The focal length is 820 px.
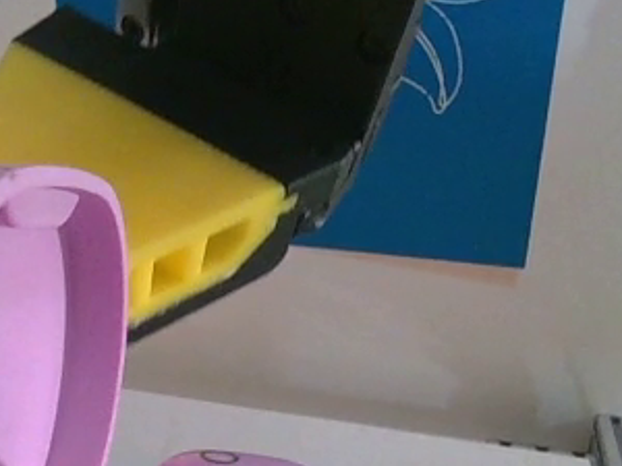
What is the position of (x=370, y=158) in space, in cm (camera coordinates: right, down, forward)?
(4.8, -6.1, 69.6)

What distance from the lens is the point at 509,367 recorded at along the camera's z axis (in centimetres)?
71.9

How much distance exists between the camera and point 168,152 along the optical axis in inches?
5.32

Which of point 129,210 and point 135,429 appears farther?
point 135,429

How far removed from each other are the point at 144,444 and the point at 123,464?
1.32 inches

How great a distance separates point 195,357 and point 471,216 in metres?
0.291

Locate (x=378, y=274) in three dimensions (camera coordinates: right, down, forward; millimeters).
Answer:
(58, 37, 720)

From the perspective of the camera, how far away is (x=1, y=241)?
0.211 feet

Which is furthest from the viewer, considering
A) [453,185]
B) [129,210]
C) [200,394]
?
[200,394]

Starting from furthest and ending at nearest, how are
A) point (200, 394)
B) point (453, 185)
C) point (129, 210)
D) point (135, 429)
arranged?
1. point (200, 394)
2. point (453, 185)
3. point (135, 429)
4. point (129, 210)

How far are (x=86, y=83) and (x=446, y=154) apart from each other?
1.833ft

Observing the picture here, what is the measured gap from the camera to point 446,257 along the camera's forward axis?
27.70 inches

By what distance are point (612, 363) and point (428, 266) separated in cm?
17.5

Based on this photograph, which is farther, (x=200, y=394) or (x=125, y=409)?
(x=200, y=394)

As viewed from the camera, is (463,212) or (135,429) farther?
(463,212)

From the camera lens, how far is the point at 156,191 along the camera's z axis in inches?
5.03

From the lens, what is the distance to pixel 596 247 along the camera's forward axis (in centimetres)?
67.8

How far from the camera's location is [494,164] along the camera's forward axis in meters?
0.676

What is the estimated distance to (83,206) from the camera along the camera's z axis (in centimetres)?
7.6

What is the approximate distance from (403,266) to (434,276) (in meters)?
0.028

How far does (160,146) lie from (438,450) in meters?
0.552

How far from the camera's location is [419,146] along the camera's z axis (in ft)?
2.246

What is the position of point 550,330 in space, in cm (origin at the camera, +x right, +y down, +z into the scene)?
(20.2, 8.4, 70.3)
